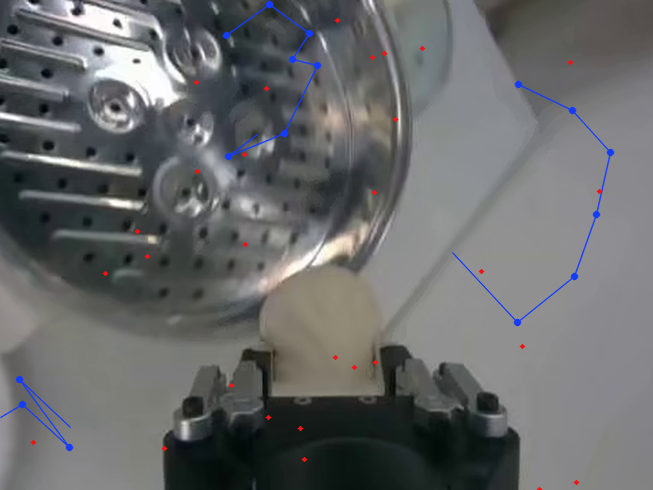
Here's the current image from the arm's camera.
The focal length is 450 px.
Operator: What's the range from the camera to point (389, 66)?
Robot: 347 mm
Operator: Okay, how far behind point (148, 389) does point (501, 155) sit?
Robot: 289 mm
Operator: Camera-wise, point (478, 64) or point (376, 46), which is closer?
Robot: point (376, 46)
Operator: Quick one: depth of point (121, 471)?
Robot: 406 mm
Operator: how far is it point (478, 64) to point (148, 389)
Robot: 645 mm
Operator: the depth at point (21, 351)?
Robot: 368 mm
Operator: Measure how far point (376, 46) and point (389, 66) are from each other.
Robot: 19 mm
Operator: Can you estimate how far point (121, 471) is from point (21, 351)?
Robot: 145 mm
